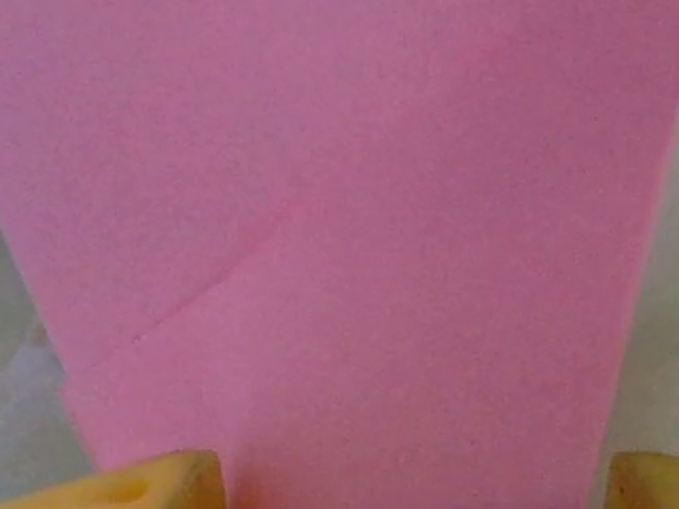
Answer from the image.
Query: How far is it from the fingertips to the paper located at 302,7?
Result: 6.0 cm
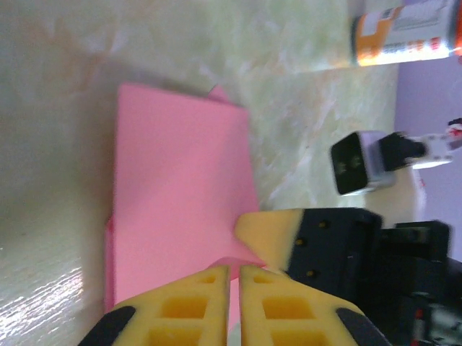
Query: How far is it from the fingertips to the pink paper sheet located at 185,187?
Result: 6.4 cm
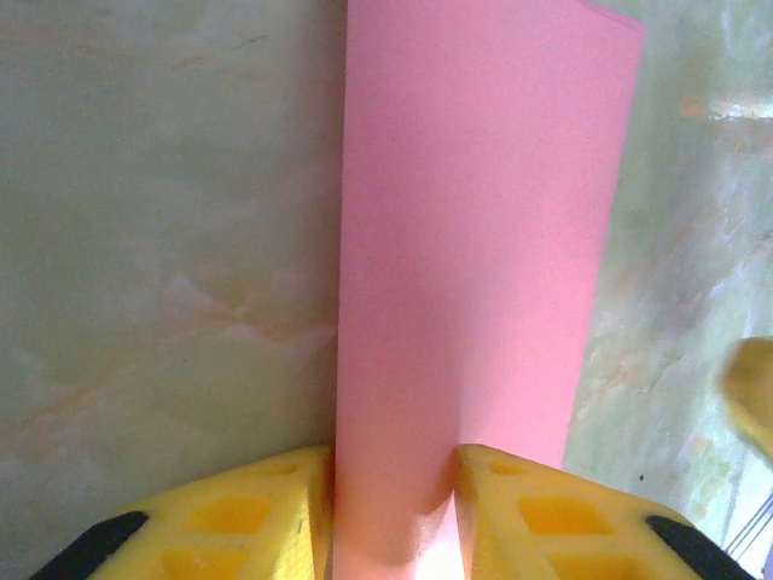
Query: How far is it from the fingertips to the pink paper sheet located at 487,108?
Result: 6.7 cm
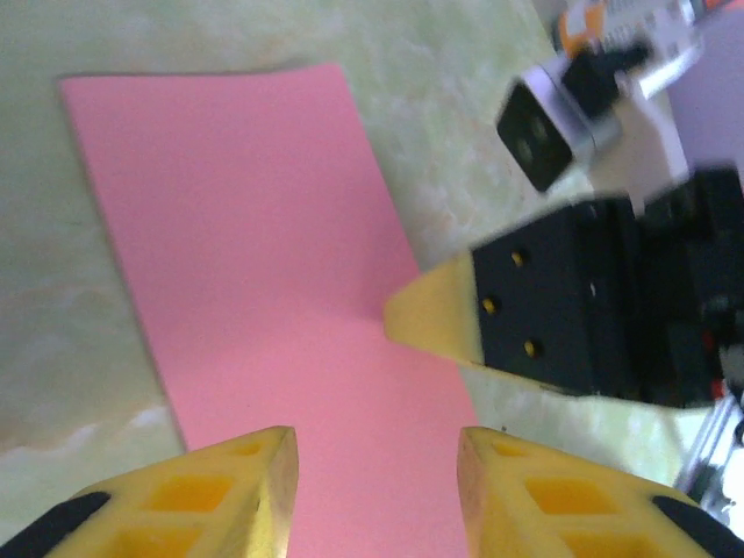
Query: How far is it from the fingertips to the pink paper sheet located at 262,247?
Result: 9.7 cm
